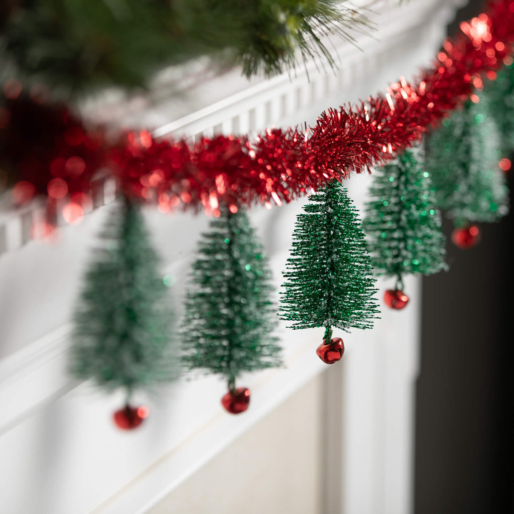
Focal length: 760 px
The red jingle bell near (130, 416) length?

0.6 inches end to end.

